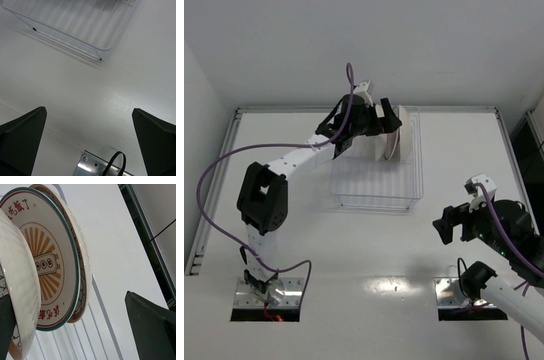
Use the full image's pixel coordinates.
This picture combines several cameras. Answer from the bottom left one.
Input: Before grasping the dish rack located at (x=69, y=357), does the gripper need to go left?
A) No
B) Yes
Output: B)
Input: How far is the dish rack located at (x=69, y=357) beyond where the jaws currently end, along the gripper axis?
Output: 2.1 centimetres
